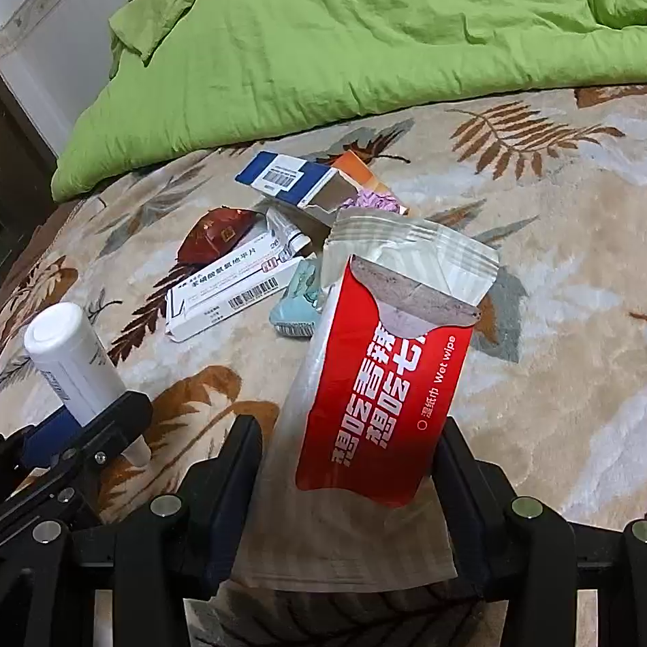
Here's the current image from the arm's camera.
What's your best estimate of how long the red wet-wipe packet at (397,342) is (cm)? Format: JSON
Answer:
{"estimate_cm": 5.9}
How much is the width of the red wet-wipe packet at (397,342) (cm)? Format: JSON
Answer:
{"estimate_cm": 3.6}
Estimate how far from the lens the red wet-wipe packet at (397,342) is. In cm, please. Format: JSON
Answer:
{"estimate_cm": 10.7}
